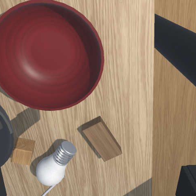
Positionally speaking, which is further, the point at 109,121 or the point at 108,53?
the point at 109,121

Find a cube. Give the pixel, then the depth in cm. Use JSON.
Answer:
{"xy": [23, 151], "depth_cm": 31.8}

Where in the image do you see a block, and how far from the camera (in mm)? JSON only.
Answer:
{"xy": [101, 138], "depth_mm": 328}

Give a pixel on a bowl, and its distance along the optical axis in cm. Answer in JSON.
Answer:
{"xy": [45, 54], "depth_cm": 28.0}

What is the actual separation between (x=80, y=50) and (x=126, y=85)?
0.262ft

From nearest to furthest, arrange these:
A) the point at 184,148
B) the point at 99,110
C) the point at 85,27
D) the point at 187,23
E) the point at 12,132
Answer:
the point at 85,27, the point at 12,132, the point at 99,110, the point at 187,23, the point at 184,148

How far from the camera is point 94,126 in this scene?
1.043ft

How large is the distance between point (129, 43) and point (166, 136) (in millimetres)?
983

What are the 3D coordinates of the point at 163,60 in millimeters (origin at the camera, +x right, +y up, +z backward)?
(278, 159, -987)

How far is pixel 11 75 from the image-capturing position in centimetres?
26.9

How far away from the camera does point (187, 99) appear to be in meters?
1.085

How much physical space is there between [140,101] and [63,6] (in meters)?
0.168

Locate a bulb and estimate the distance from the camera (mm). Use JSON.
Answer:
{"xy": [55, 164], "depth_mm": 323}

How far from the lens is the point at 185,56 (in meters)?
0.477

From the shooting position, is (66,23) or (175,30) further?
(175,30)

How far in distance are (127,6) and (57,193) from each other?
32.1 cm

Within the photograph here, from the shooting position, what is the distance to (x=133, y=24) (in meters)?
0.275

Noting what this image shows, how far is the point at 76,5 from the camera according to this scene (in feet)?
0.855

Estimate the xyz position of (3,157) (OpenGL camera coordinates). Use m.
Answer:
(-0.125, -0.079, -0.301)

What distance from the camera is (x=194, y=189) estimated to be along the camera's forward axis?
9.2cm

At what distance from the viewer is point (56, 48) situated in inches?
10.93
